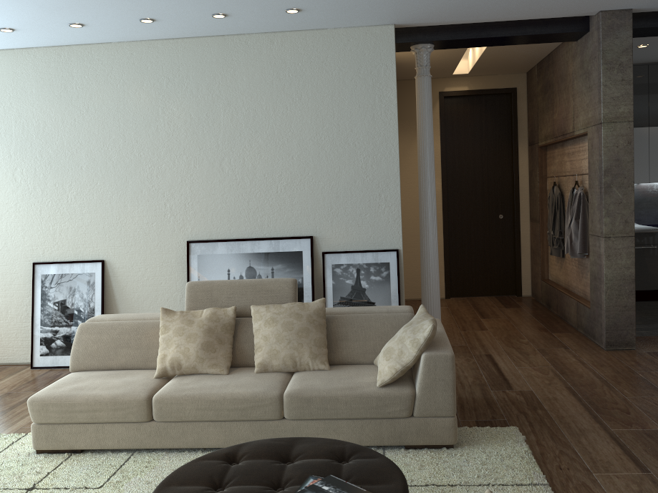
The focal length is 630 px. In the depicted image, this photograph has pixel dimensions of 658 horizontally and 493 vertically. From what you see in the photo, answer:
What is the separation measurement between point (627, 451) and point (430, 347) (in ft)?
4.04

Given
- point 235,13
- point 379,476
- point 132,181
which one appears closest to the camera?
point 379,476

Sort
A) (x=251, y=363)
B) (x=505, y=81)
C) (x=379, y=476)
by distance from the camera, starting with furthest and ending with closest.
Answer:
1. (x=505, y=81)
2. (x=251, y=363)
3. (x=379, y=476)

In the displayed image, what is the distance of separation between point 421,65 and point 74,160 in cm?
341

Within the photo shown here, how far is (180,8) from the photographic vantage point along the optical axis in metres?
4.91

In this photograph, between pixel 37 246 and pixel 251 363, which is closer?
pixel 251 363

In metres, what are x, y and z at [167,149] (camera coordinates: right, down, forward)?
(-1.49, -0.90, 5.90)

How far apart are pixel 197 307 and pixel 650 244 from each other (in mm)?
5932

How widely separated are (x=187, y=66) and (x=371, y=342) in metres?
3.21

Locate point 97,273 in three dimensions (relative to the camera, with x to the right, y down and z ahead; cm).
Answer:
(-219, 26, 603)

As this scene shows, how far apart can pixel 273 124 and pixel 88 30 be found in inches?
68.8

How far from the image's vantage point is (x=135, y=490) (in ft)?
11.0

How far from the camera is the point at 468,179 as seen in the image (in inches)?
339

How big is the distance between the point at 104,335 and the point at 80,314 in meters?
1.77

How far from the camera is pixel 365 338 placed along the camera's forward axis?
4.22 meters

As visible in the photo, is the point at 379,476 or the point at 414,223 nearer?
the point at 379,476

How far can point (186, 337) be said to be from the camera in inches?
164

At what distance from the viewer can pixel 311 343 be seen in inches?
162

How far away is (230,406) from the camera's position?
374cm

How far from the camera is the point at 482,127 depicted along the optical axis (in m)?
8.54

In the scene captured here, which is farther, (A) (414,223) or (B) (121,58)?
(A) (414,223)

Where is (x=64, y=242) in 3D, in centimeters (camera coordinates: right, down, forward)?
(-251, -4, 607)

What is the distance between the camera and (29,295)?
6.15 m
